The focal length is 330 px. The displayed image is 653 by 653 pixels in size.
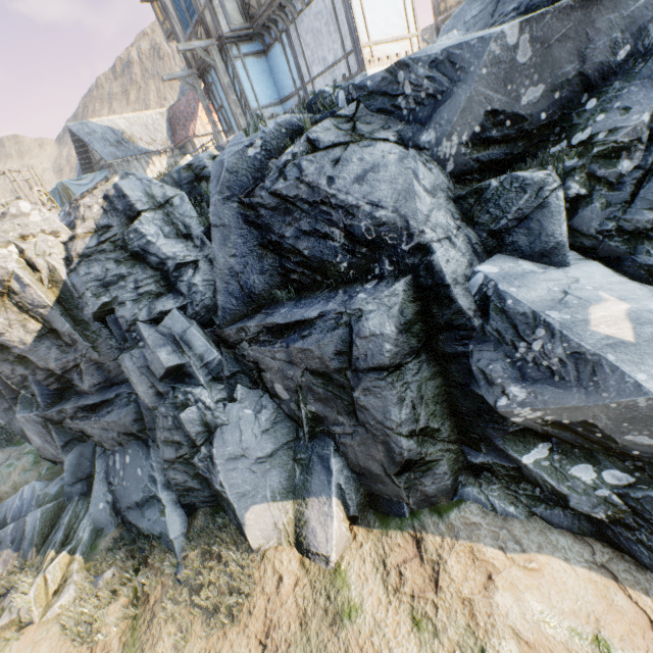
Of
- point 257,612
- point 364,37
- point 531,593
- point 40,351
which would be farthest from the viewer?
point 364,37

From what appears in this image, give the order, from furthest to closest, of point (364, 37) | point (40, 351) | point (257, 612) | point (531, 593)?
point (364, 37) > point (40, 351) > point (257, 612) > point (531, 593)

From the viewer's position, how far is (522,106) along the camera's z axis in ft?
18.8

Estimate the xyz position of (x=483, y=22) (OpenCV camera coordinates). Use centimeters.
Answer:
(347, -673, 723)

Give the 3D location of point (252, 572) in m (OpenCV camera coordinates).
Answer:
(-1.49, 4.96, 6.57)

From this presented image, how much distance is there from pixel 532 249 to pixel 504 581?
5873 mm

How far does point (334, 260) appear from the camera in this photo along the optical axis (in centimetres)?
654

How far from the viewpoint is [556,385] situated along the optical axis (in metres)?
5.08

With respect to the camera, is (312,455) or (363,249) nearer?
(363,249)

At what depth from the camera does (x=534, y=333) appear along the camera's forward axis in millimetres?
5074

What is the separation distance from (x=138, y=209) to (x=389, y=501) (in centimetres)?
868

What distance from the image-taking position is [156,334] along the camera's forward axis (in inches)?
288

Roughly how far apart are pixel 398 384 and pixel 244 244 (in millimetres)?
4510

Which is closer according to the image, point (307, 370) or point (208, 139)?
point (307, 370)

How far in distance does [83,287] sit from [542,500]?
34.6 ft

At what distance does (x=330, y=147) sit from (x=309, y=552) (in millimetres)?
8043

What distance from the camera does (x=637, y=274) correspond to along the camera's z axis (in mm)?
6066

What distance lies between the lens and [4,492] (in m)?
10.6

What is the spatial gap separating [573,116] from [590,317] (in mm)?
3728

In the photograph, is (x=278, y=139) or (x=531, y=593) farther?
(x=278, y=139)

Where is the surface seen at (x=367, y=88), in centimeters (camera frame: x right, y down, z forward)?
(79, -453, 621)

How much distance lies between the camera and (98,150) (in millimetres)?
21797

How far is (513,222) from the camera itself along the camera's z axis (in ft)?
19.4
